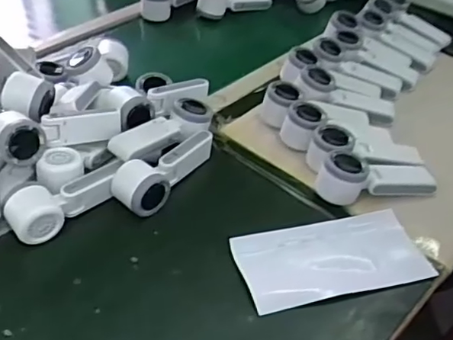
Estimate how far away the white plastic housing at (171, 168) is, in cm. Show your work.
Endpoints: (208, 131), (130, 211)
True span ≈ 14.7 cm
Span in the image = sqrt((208 - 130)^2 + (211 - 131)^2) = 112 px
Focal length ≈ 560 px
Depth = focal length * true span / span in the image = 560 * 14.7 / 112 = 73.5 cm
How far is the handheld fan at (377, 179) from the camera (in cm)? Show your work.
Endpoints: (318, 170), (432, 193)
True span ≈ 15.8 cm
Span in the image = sqrt((432 - 318)^2 + (193 - 170)^2) = 116 px
Depth = focal length * true span / span in the image = 560 * 15.8 / 116 = 76.3 cm
